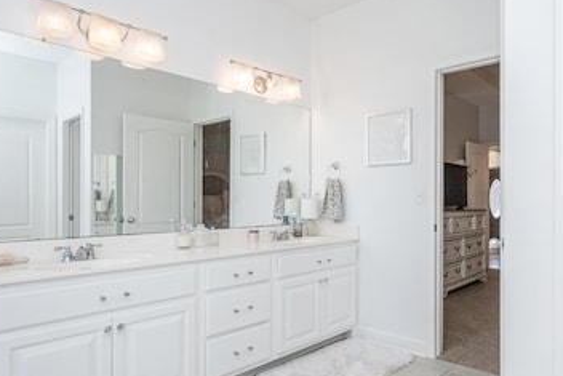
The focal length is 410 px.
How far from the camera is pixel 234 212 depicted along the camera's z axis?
3236 millimetres

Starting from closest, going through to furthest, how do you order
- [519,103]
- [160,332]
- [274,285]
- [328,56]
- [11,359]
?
[519,103], [11,359], [160,332], [274,285], [328,56]

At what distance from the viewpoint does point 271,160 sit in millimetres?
3442

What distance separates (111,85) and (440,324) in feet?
8.91

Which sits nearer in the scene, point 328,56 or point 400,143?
point 400,143

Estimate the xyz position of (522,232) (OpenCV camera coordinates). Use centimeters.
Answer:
(89, 16, 135)

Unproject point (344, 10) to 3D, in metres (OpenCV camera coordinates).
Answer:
(0.57, -1.52, 3.44)

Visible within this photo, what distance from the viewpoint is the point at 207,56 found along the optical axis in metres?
3.06

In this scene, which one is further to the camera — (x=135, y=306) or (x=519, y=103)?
(x=135, y=306)

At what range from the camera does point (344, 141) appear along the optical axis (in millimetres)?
3402

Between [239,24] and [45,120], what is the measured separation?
1485mm

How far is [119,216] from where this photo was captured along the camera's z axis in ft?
8.90

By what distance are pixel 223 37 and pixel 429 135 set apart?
168 cm

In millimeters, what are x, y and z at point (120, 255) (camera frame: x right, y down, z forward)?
(-910, 399, 2652)

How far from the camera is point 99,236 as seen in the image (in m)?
2.61

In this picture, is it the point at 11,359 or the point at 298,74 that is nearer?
the point at 11,359

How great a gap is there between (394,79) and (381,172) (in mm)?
733

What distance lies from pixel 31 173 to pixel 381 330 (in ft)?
8.14

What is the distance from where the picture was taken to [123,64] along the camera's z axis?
2.74m

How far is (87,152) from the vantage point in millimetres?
2639

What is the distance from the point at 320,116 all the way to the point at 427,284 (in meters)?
1.71

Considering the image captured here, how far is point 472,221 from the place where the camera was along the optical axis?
16.2 feet

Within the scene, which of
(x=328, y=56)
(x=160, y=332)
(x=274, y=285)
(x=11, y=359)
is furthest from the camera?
(x=328, y=56)
